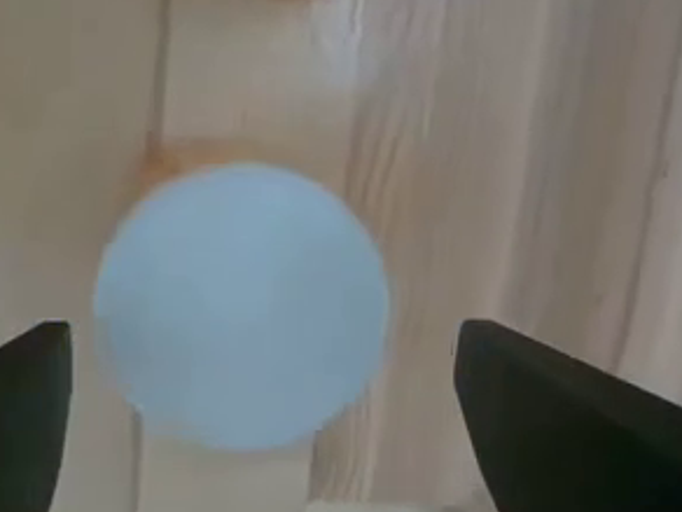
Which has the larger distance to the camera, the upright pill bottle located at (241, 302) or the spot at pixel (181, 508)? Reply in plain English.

Of the upright pill bottle located at (241, 302) and the spot at pixel (181, 508), the more remote from the camera is the spot at pixel (181, 508).

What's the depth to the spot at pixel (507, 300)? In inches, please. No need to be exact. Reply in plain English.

In this image, the depth of the spot at pixel (507, 300) is roughly 8 in.

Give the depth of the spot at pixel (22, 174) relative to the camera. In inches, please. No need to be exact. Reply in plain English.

As far as I can tell, the spot at pixel (22, 174) is 6 in from the camera.

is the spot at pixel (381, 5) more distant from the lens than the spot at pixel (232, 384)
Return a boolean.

True

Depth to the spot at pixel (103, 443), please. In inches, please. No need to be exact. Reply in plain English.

Relative to the camera, the spot at pixel (103, 443) sits at a depth of 7 in.

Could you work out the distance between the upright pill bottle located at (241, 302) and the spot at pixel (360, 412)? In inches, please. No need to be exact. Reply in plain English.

The real-world distance between the upright pill bottle located at (241, 302) and the spot at pixel (360, 412) is approximately 4 in.

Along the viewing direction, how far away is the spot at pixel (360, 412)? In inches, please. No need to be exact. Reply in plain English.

The spot at pixel (360, 412) has a depth from the camera of 8 in.

